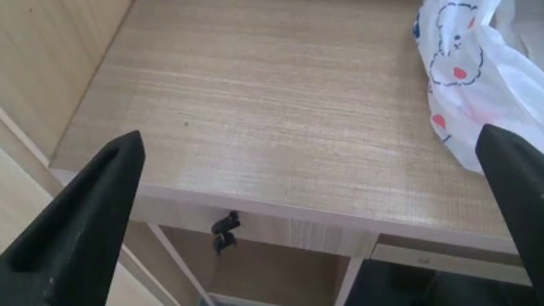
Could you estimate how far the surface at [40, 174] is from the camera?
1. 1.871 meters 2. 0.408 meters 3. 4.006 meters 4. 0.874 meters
2

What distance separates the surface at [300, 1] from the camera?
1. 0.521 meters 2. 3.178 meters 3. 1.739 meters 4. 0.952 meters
1

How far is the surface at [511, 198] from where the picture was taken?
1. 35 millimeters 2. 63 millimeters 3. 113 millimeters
3

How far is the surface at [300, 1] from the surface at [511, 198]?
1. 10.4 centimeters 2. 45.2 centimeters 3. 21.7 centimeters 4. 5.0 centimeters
2

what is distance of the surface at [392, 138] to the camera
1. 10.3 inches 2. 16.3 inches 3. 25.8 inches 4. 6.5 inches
2

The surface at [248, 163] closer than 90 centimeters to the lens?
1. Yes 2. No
1

